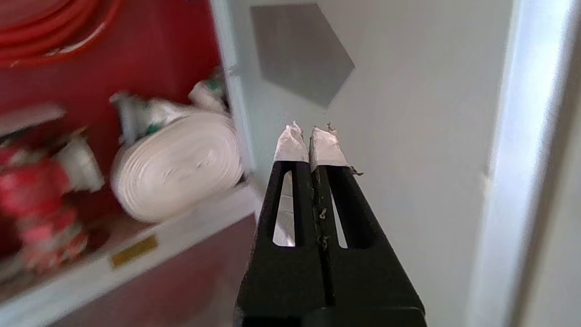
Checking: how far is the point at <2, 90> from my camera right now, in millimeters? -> 592 millimeters
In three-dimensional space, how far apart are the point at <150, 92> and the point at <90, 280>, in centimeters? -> 39.0 centimeters
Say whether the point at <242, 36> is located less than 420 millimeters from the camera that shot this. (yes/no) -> no
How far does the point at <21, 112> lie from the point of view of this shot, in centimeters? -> 58.7 centimeters
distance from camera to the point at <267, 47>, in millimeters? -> 530 millimeters
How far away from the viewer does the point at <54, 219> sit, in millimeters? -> 601 millimeters
